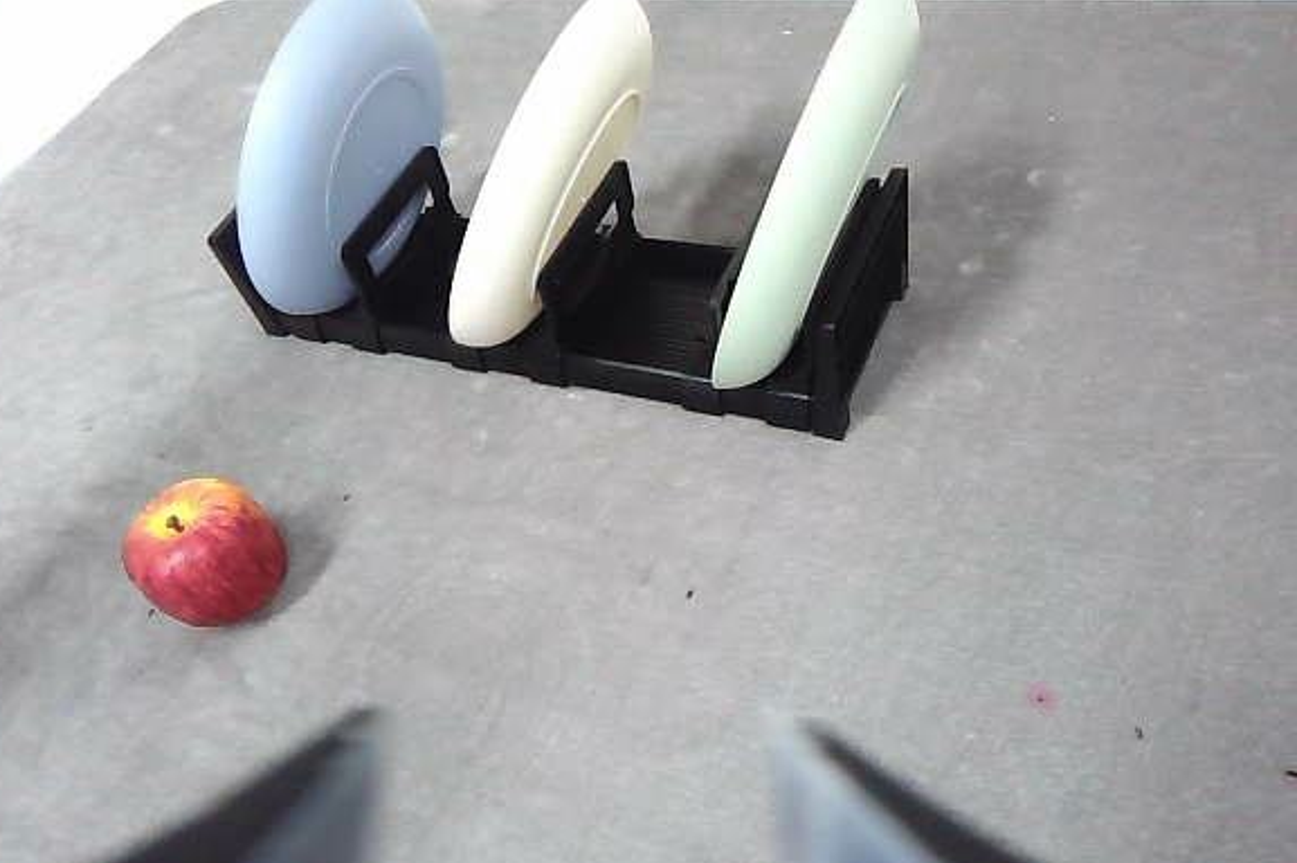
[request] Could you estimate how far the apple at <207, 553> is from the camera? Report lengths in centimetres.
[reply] 49.9 cm
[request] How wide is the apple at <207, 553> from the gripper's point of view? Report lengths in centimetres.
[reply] 7.9 cm
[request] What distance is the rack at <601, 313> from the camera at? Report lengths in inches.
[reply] 24.0 in
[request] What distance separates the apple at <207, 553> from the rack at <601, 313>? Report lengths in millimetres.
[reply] 265 mm
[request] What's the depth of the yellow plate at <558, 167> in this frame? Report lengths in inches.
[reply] 18.1 in
